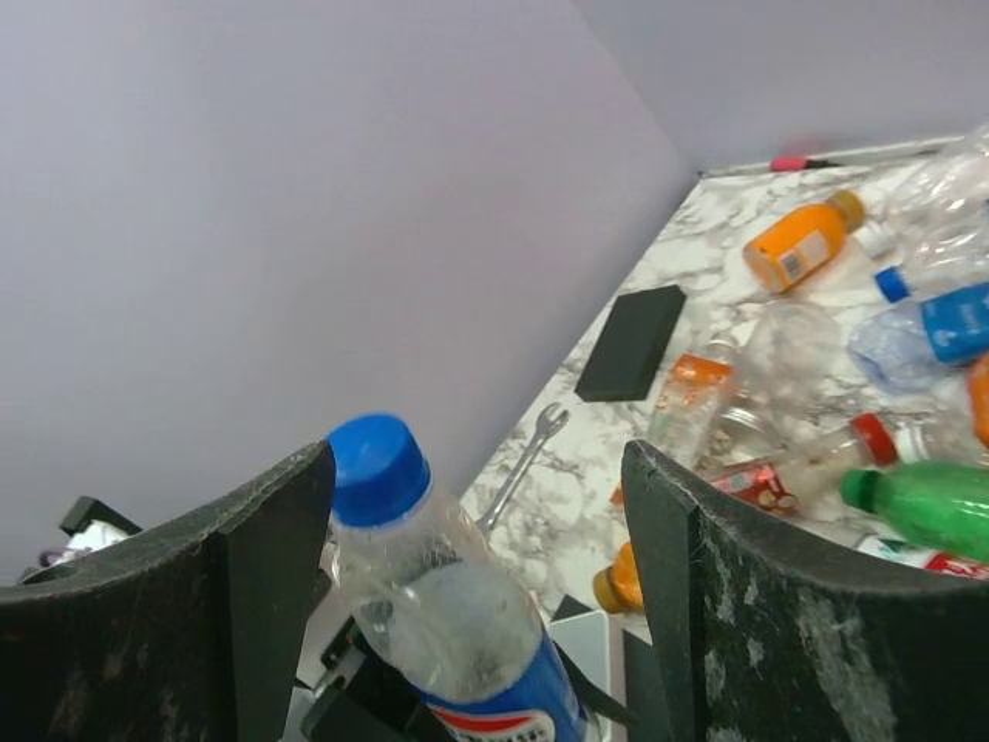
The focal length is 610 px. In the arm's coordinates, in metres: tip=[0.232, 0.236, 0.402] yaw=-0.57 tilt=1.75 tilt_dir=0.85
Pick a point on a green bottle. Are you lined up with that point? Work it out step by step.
Green bottle: pixel (935, 501)
Where the gripper would land, going straight down: below the picture
Gap right in the picture ≈ 0.094 m
Gap up in the picture ≈ 0.152 m
Picture right, in the arm's axes = (cos(yaw), sin(yaw)) = (cos(-0.57), sin(-0.57)) = (0.842, -0.540)
Picture up, in the arm's axes = (-sin(yaw), cos(yaw)) = (0.540, 0.842)
Move = gap right × picture right + gap up × picture up = 0.094 × (0.842, -0.540) + 0.152 × (0.540, 0.842) = (0.161, 0.077) m
Goal = tip + move = (0.232, 0.236) + (0.161, 0.077) = (0.393, 0.313) m
Distance to move = √(0.161² + 0.077²) = 0.178 m
Lined up (within 0.02 m)? 0.178 ≥ 0.02, so no
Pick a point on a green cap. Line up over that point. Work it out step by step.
Green cap: pixel (859, 483)
Where the gripper would land, going straight down: below the picture
Gap right in the picture ≈ 0.061 m
Gap up in the picture ≈ 0.202 m
Picture right, in the arm's axes = (cos(yaw), sin(yaw)) = (cos(-0.57), sin(-0.57)) = (0.842, -0.540)
Picture up, in the arm's axes = (-sin(yaw), cos(yaw)) = (0.540, 0.842)
Move = gap right × picture right + gap up × picture up = 0.061 × (0.842, -0.540) + 0.202 × (0.540, 0.842) = (0.160, 0.137) m
Goal = tip + move = (0.232, 0.236) + (0.160, 0.137) = (0.392, 0.373) m
Distance to move = √(0.160² + 0.137²) = 0.211 m
Already lined up (within 0.02 m)? 0.211 ≥ 0.02, so no
